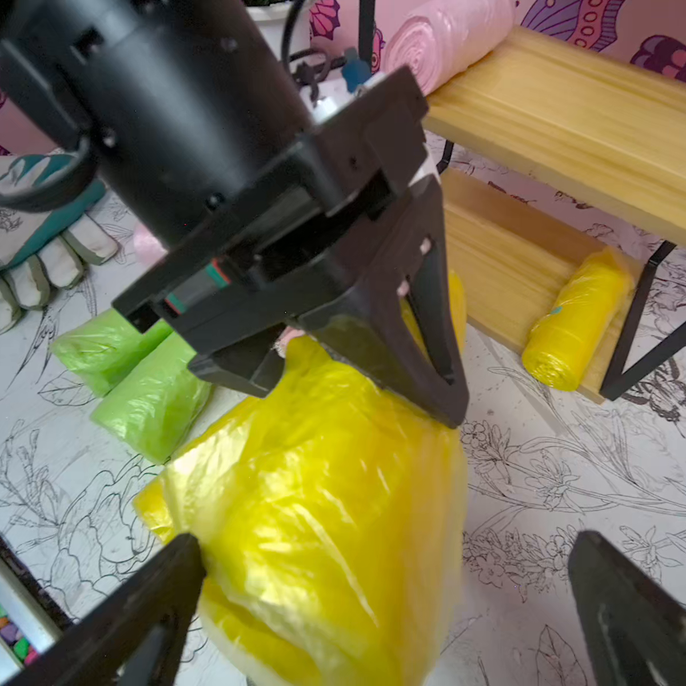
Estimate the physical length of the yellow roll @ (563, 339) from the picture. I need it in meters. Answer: 0.147 m
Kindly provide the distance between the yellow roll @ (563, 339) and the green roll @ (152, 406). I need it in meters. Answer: 0.333 m
